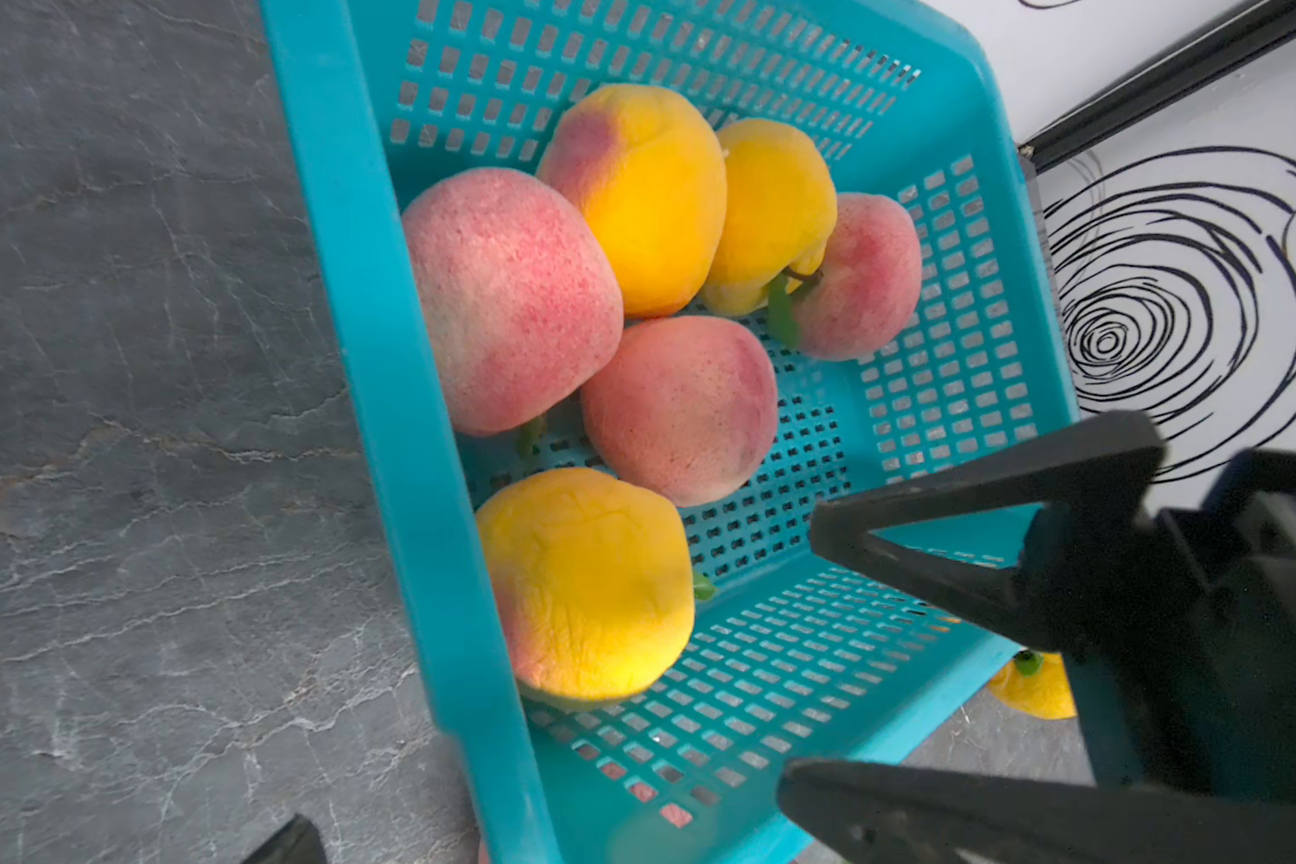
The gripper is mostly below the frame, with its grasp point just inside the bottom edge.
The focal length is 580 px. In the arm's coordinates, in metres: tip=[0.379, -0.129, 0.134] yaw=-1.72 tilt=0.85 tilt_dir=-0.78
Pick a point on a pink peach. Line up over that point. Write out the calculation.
Pink peach: at (518, 289)
Spot straight below the gripper: (537, 810)
Offset right in the image ≈ 0.006 m (as if seen from straight overhead; perspective puts the point's pixel left of the landing spot)
Offset up in the image ≈ 0.116 m
Image right, in the arm's axes = (cos(yaw), sin(yaw)) = (cos(-1.72), sin(-1.72)) = (-0.149, -0.989)
Image up, in the arm's axes = (-sin(yaw), cos(yaw)) = (0.989, -0.149)
Move = offset right × image right + offset up × image up = 0.006 × (-0.149, -0.989) + 0.116 × (0.989, -0.149) = (0.114, -0.023) m
Goal = tip + move = (0.379, -0.129) + (0.114, -0.023) = (0.493, -0.152) m
Length of the move = √(0.114² + (-0.023)²) = 0.116 m
Lined up before the move (within 0.02 m)? 0.116 ≥ 0.02, so no
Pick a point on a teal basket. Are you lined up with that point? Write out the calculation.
Teal basket: at (633, 826)
Spot straight below the gripper: (537, 810)
Offset right in the image ≈ 0.040 m
Offset up in the image ≈ -0.014 m
Image right, in the arm's axes = (cos(yaw), sin(yaw)) = (cos(-1.72), sin(-1.72)) = (-0.149, -0.989)
Image up, in the arm's axes = (-sin(yaw), cos(yaw)) = (0.989, -0.149)
Move = offset right × image right + offset up × image up = 0.040 × (-0.149, -0.989) + (-0.014) × (0.989, -0.149) = (-0.020, -0.037) m
Goal = tip + move = (0.379, -0.129) + (-0.020, -0.037) = (0.359, -0.166) m
Length of the move = √((-0.020)² + (-0.037)²) = 0.042 m
Lined up (within 0.02 m)? 0.042 ≥ 0.02, so no
